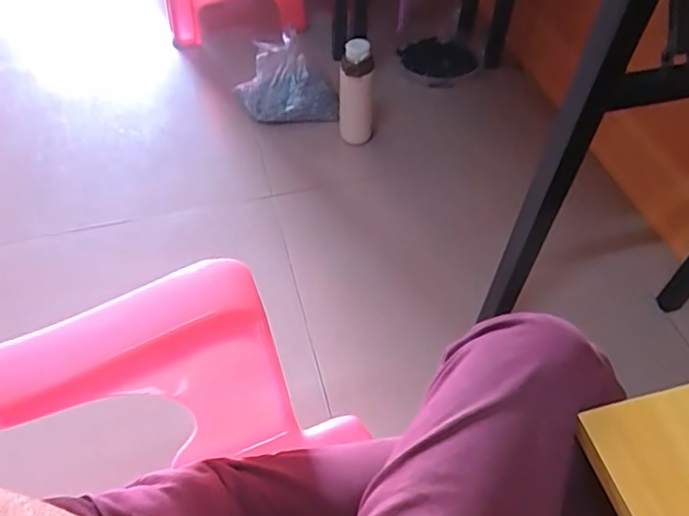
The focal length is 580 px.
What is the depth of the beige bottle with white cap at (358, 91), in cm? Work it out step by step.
Endpoints: (357, 37), (354, 145)
Real span ≈ 21.7 cm
Span in the image = √((357 - 354)² + (145 - 37)²) = 108 px
Depth = focal length × real span / span in the image = 580 × 21.7 / 108 = 116.5 cm
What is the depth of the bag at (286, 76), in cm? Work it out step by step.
Endpoints: (234, 91), (335, 91)
Real span ≈ 21.9 cm
Span in the image = 335 - 234 = 101 px
Depth = focal length × real span / span in the image = 580 × 21.9 / 101 = 125.8 cm
